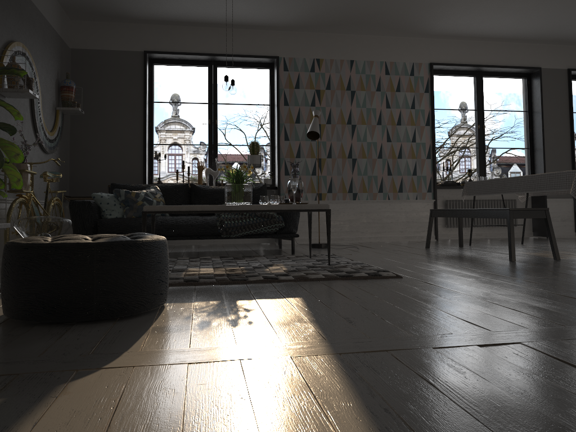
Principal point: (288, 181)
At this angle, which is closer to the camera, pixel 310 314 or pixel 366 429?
pixel 366 429

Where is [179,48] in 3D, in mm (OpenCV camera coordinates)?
(-1475, -1816, 6780)

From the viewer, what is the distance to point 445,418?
1.09m

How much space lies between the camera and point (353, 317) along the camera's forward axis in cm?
212

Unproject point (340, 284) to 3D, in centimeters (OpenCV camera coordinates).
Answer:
(32, 63, 307)

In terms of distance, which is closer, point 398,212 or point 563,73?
point 398,212

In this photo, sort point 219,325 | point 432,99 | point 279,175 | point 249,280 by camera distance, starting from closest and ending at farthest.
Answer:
point 219,325
point 249,280
point 279,175
point 432,99

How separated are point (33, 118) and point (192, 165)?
107 feet

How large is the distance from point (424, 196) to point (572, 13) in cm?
306

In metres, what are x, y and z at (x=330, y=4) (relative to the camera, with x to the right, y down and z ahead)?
(0.52, -2.19, 6.14)

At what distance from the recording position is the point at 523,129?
42.1 meters

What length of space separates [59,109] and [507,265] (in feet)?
16.7

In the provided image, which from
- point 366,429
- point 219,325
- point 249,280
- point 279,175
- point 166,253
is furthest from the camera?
point 279,175

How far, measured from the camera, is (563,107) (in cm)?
773

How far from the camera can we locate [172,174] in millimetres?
36928

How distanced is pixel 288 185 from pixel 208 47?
10.6ft

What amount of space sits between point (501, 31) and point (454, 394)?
704cm

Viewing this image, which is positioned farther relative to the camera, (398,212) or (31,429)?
(398,212)

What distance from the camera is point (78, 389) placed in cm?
129

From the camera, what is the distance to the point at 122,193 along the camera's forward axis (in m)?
5.14

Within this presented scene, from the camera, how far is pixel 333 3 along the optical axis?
6.13 m

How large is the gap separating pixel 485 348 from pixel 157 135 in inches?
1455

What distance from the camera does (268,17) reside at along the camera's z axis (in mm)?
6550
